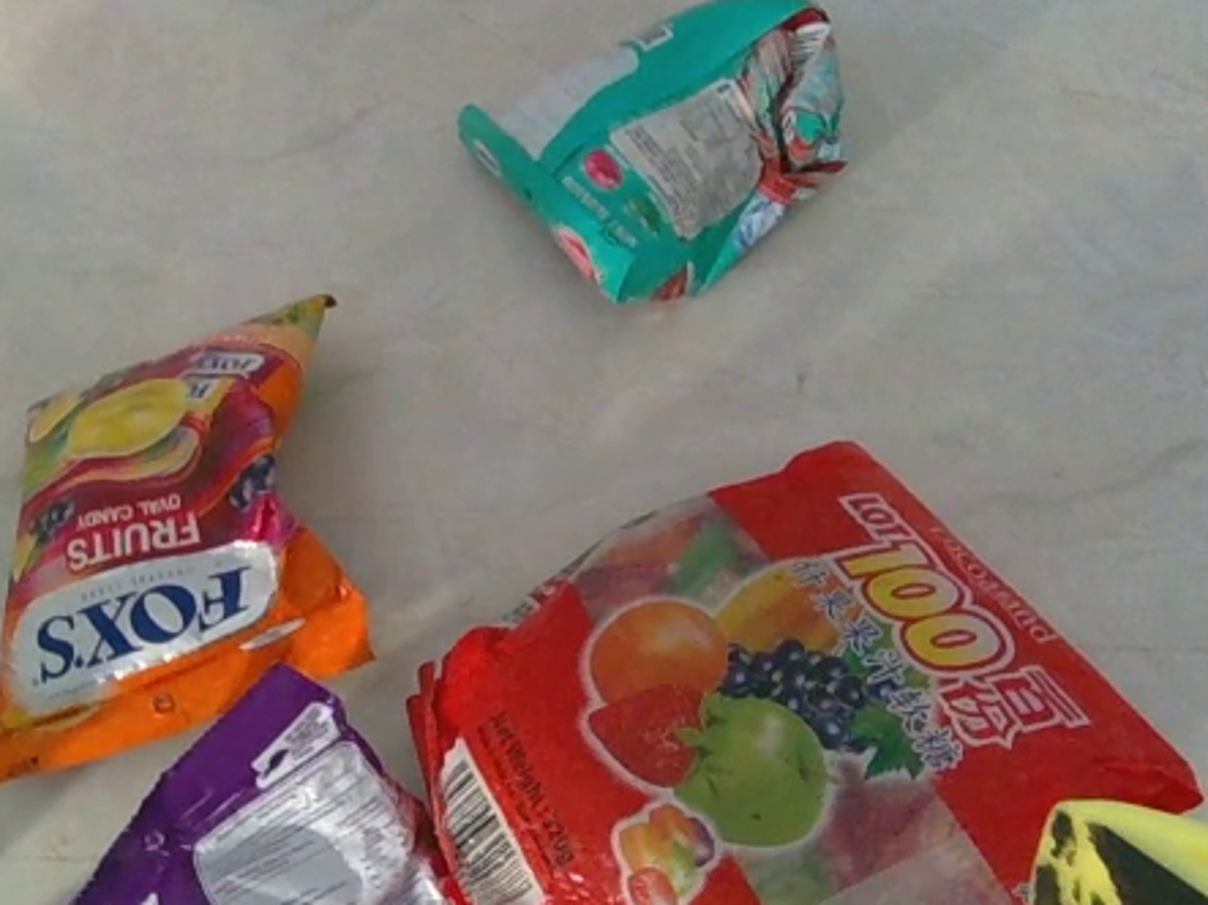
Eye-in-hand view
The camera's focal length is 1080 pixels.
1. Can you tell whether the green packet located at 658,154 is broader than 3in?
yep
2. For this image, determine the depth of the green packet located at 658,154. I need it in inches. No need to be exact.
15in
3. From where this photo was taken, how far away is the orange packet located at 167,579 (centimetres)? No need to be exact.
34cm
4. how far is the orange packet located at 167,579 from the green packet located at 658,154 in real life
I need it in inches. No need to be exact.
9in
